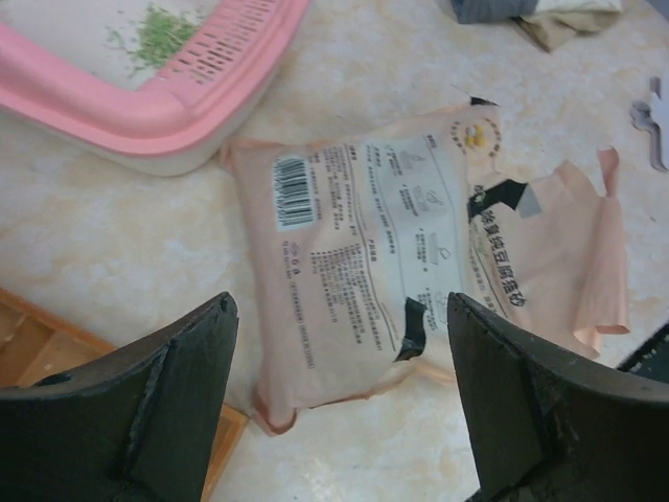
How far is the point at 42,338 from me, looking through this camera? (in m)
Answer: ~0.313 meters
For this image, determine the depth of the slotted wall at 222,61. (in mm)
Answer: ~332 millimeters
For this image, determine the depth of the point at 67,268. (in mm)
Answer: ~344 millimeters
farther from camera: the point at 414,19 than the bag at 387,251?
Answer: Yep
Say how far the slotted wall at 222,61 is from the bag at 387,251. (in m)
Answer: ~0.205 meters
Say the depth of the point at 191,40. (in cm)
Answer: ~34.5 centimeters
